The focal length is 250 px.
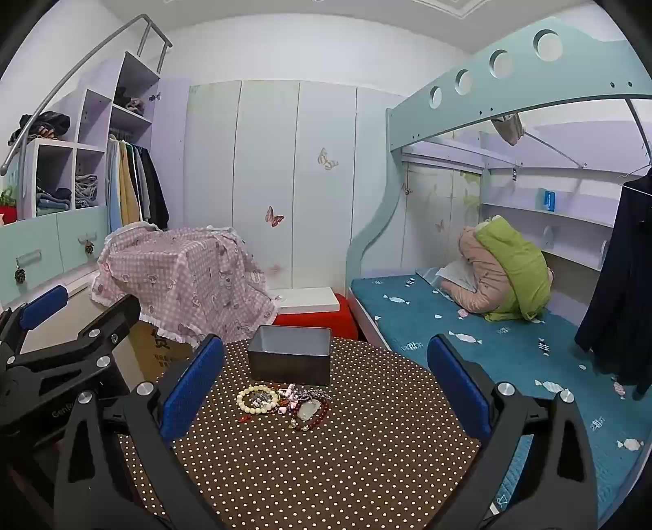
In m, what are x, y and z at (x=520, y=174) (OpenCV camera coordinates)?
(1.431, -0.666, 1.343)

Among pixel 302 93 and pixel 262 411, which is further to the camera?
pixel 302 93

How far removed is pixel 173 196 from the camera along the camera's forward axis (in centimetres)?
136.6

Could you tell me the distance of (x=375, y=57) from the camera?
1376 mm

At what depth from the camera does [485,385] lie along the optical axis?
0.071 metres

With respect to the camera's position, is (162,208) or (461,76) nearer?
(461,76)

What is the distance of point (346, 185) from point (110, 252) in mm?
1441

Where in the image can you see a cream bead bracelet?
(258, 400)

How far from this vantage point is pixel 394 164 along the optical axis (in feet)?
5.210

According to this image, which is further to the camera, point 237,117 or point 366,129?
point 366,129

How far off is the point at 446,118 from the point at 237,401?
4.041 feet

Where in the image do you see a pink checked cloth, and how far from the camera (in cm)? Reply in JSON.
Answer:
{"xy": [183, 277], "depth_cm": 83.6}

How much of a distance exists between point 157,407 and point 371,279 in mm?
1754

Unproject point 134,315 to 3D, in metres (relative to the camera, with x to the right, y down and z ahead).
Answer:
(-0.117, 0.031, 0.120)

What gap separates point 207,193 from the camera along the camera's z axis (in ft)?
4.815

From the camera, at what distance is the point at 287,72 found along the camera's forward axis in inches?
52.35

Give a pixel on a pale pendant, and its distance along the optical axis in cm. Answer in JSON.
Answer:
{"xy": [310, 412], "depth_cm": 33.6}

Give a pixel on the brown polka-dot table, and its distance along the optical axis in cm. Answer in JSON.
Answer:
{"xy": [367, 449], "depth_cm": 27.2}

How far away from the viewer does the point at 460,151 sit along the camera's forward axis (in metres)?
1.610

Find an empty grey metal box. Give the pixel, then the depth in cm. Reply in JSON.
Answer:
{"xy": [290, 355], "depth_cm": 39.0}

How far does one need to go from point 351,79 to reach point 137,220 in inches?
63.68

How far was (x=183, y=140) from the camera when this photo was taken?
131.4 cm

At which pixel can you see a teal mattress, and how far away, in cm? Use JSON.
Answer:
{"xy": [489, 347], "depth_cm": 91.2}
